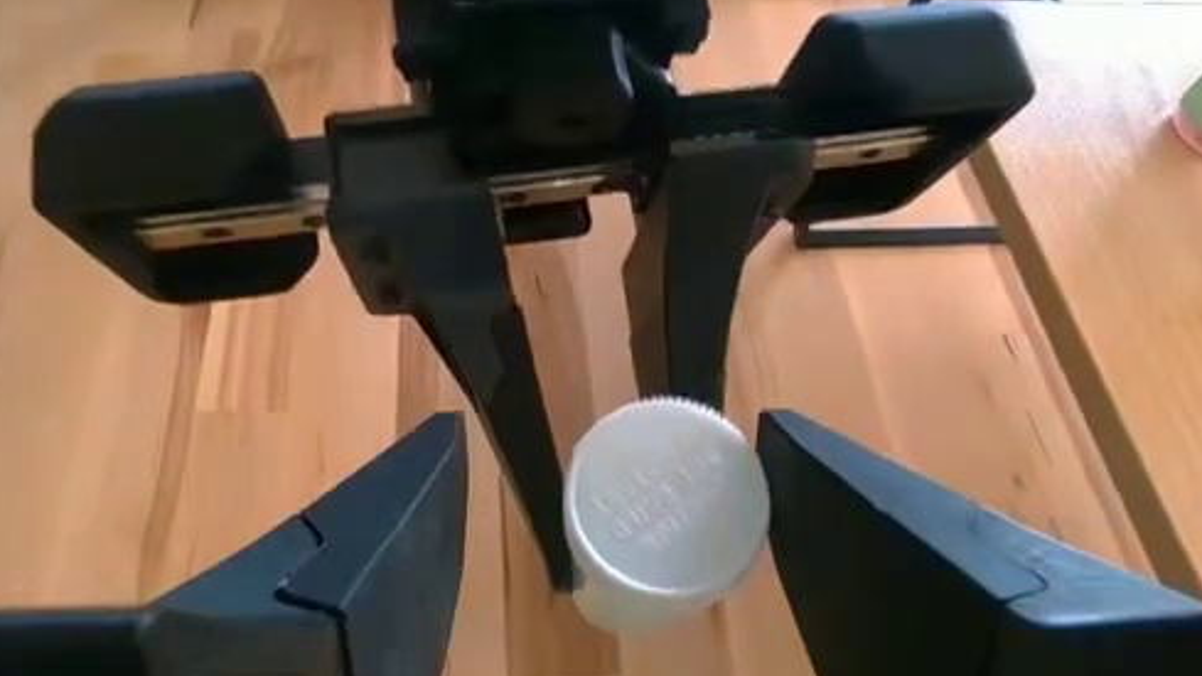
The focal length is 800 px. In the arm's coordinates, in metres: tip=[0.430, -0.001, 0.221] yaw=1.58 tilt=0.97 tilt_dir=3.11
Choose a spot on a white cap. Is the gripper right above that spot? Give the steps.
White cap: pixel (664, 507)
Going straight down, the gripper lands at: (626, 440)
Gap right in the picture: about 0.004 m
Gap up in the picture: about -0.009 m
Picture right, in the arm's axes = (cos(yaw), sin(yaw)) = (cos(1.58), sin(1.58)) = (-0.009, 1.000)
Picture up, in the arm's axes = (-sin(yaw), cos(yaw)) = (-1.000, -0.009)
Move = gap right * picture right + gap up * picture up = 0.004 * (-0.009, 1.000) + (-0.009) * (-1.000, -0.009) = (0.009, 0.004) m
New position = tip + move = (0.430, -0.001) + (0.009, 0.004) = (0.439, 0.003) m
Length of the move = sqrt(0.009^2 + 0.004^2) = 0.010 m
Lined up (within 0.02 m)? 0.010 < 0.02, so yes
